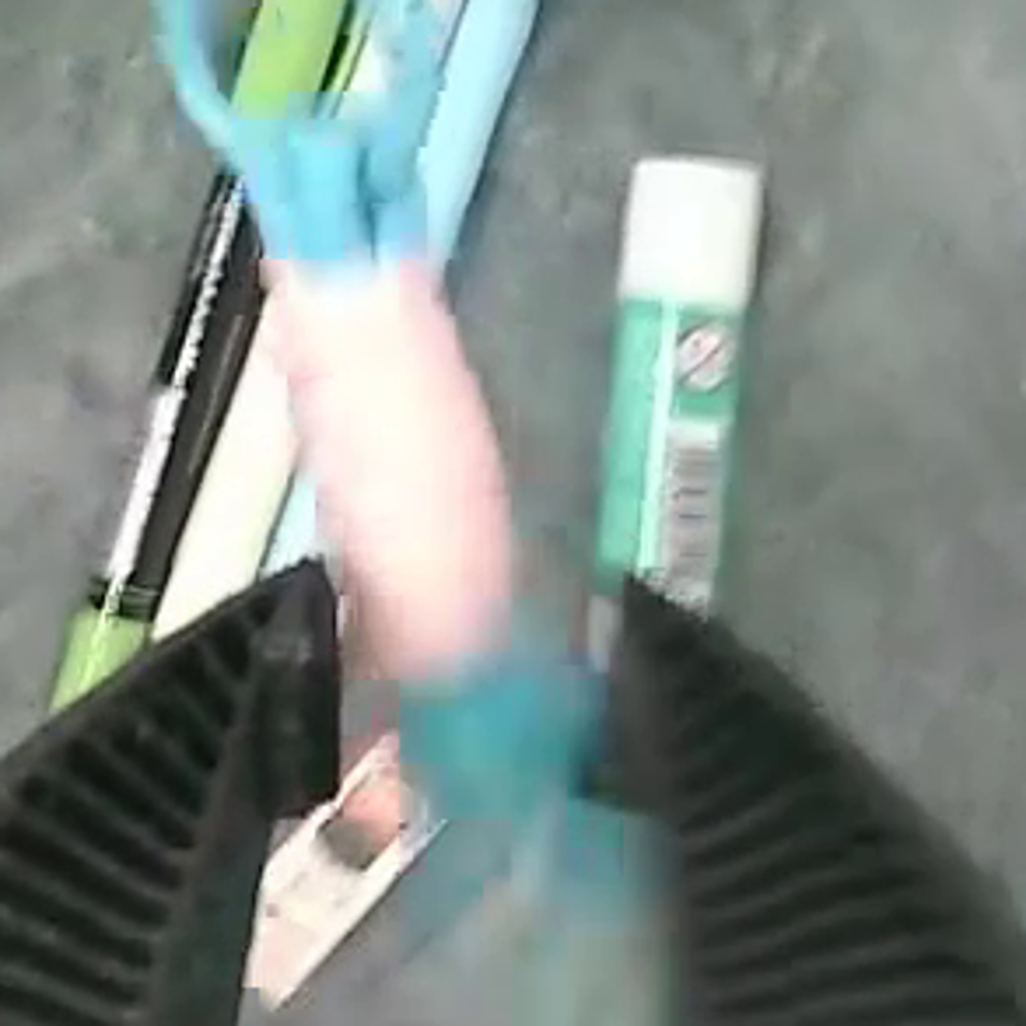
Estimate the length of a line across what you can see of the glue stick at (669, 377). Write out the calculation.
Actual size ≈ 2.3 cm
Edges: (612, 371), (741, 386)
Size in pixels = sqrt((741 - 612)^2 + (386 - 371)^2) = 130 px
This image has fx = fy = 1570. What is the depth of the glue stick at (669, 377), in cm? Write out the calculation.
Distance from the camera = focal length * actual size / size in pixels = 1570 * 2.3 / 130 = 27.8 cm
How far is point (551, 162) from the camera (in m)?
0.264
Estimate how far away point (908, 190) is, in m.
0.274
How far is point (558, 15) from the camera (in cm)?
26.7
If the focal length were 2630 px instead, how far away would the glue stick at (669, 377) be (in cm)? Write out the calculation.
Distance from the camera = focal length * actual size / size in pixels = 2630 * 2.3 / 130 = 46.5 cm
